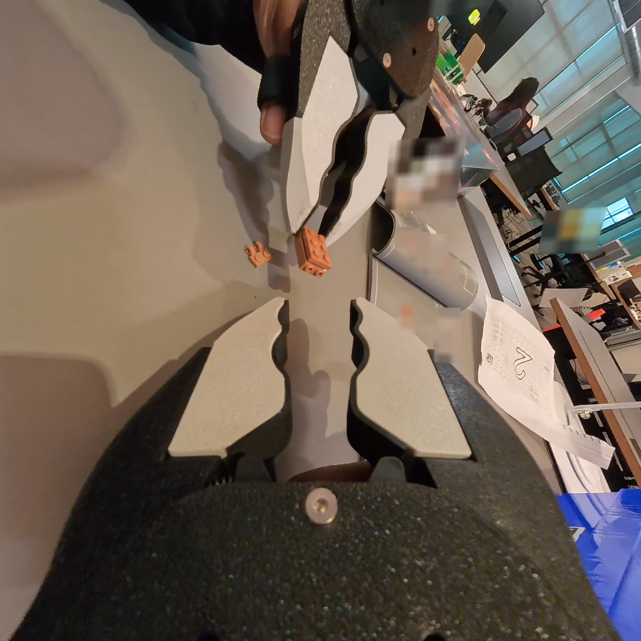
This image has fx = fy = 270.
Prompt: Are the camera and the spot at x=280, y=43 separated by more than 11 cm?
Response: Yes.

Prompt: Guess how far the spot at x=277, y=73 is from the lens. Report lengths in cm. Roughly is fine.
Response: 14 cm.

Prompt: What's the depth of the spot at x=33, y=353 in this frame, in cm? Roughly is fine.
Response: 10 cm.

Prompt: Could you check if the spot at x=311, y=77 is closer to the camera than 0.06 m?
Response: No.

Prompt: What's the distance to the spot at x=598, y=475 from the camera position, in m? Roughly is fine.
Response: 0.37 m.

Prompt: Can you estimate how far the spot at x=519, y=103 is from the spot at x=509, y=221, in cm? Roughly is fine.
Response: 235 cm.

